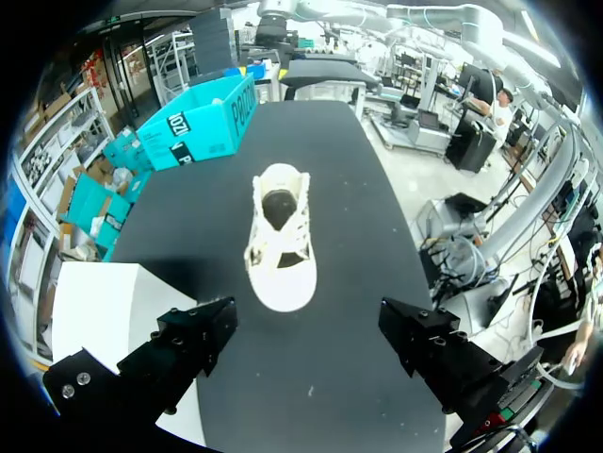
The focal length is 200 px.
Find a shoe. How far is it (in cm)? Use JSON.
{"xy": [279, 254], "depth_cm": 24.7}
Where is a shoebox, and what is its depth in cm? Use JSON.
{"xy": [202, 126], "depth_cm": 39.0}
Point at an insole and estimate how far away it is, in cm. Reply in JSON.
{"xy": [279, 205], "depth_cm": 29.0}
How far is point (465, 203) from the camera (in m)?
0.867
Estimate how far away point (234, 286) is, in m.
0.287
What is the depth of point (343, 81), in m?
1.079
